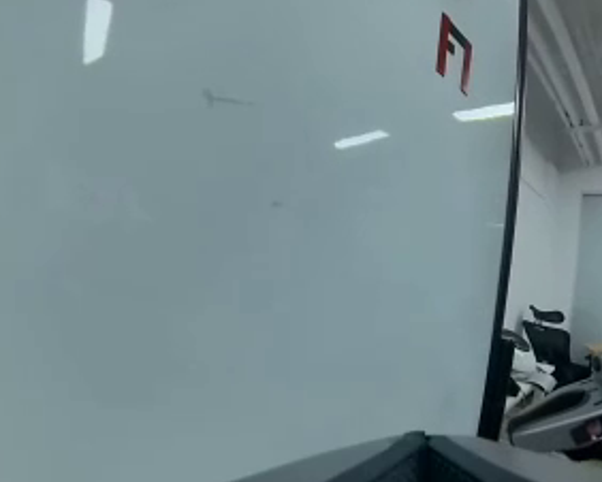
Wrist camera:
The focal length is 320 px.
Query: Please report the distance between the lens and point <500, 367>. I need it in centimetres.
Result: About 28.4cm.
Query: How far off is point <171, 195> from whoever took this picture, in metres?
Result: About 0.129m.
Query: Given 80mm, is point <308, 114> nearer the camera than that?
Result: No.
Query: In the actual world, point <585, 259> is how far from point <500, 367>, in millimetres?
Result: About 3407mm.
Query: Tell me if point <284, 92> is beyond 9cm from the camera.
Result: Yes.
